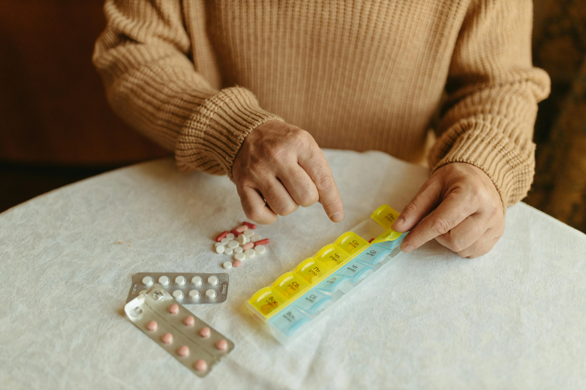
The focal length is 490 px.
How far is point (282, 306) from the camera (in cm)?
45.4
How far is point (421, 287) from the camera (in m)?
0.49
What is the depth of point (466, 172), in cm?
54.2
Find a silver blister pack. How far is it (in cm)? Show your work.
Pixel: (178, 330)
Edge pixels: (133, 299), (219, 361)
Size in the image = sqrt((219 - 133)^2 + (361 - 299)^2) = 106 px
Physical size ≈ 9.5 cm
Depth = focal length * physical size / size in the image = 490 * 9.5 / 106 = 43.9 cm
